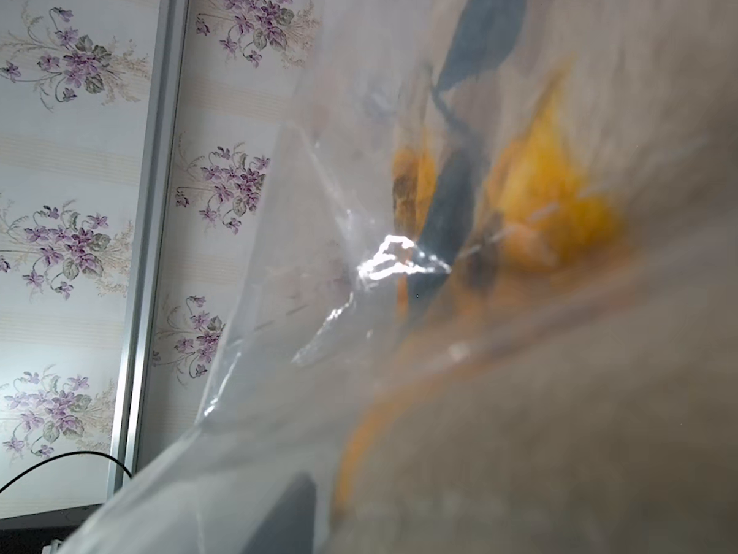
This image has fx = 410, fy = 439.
Please report the distance between the lens and pixel (323, 532). I need it in millimeters. Roughly is fine. Digits only. Answer: 114
Tell me: pixel (247, 545) or pixel (87, 36), which is nearer the camera? Answer: pixel (247, 545)
What's the depth to pixel (18, 214) (millimeters)? Roughly is fine. Digits only. Answer: 571
Does the gap between the lens and pixel (268, 33) exceed 1000 millimeters? Write 1 for yes and 0 for no. Answer: 0
How far is pixel (233, 65) from me, looking through this camera (millimeters)? Roughly is fine. Digits only. Answer: 593
